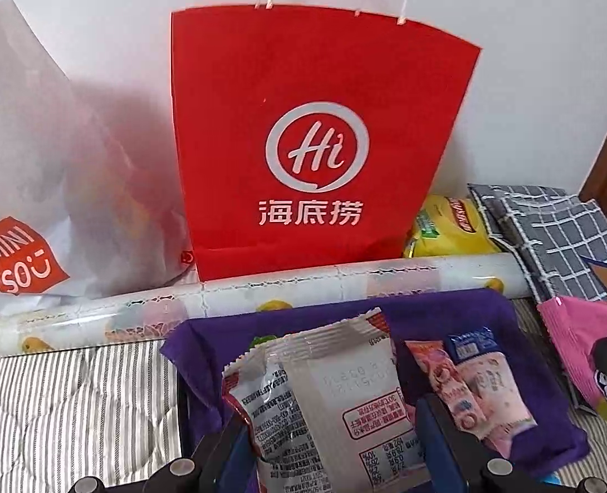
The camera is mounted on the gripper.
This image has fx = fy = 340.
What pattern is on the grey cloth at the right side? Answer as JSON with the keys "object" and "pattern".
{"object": "grey cloth", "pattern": "checked"}
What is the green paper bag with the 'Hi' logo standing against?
The bag with the 'Hi' logo is red, not green, and it stands against a white wall.
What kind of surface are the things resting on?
Striped fabric, like bedding
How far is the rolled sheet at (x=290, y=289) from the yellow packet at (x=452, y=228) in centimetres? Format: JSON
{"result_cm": 23.2}
